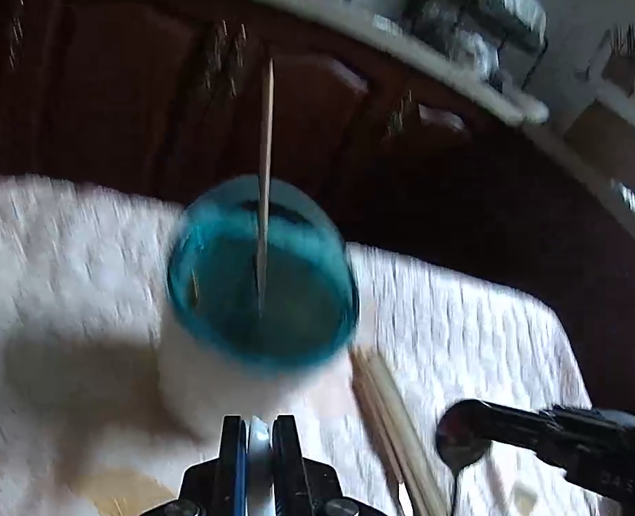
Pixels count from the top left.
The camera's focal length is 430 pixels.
Question: What's the 3D distance pixel 384,3 to pixel 456,44?
Answer: 37.0 centimeters

Question: What's the 3D distance pixel 509,447 to pixel 194,99?
Answer: 81.3 centimeters

Question: What's the 3D distance pixel 375,329 to pixel 265,450?
Answer: 32.9 centimeters

Question: Distance of pixel 509,447 from the lens?
Answer: 41.3 centimeters

Question: Which is closest to the camera between pixel 194,99 and pixel 384,3?
Answer: pixel 194,99

